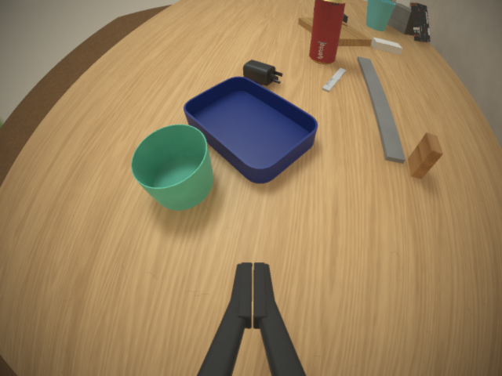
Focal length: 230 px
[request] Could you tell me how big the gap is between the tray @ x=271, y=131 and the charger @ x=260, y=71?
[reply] 1.0 inches
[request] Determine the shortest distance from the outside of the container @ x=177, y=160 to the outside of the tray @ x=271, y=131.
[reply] 0.7 inches
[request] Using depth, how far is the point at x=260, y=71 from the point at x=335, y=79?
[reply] 5.2 inches
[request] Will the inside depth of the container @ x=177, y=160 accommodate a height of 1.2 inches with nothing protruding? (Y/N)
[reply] Y
